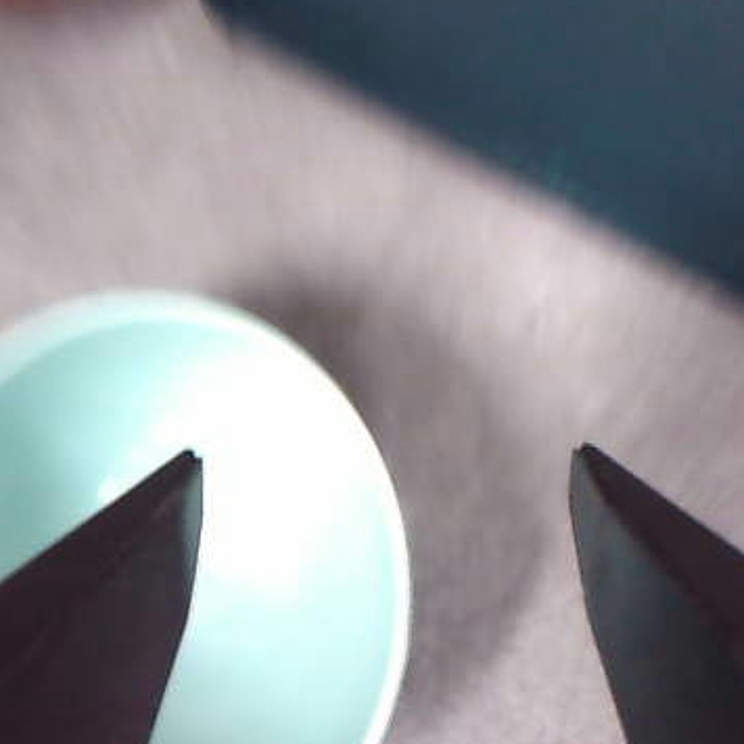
Q: How far ahead of your fingertips is the teal bowl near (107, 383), counting only the way the gripper faces? In centimeters, please. Just the number.
A: 10.2
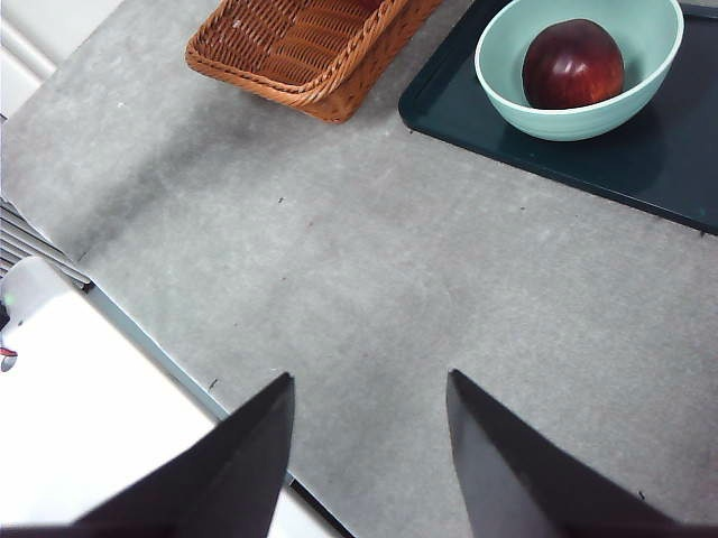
Q: How far ahead of your fingertips is the dark tray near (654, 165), counting only the way the gripper faces? In centimeters, please. Just the number.
A: 21.4
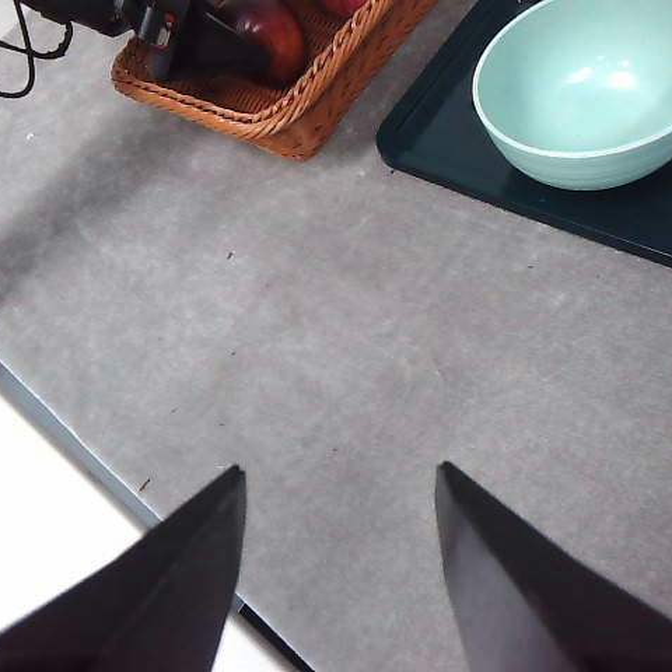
Q: How far ahead of your fingertips is the brown wicker basket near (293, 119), counting only the way the gripper faces? In centimeters, please. Just the number.
A: 29.7
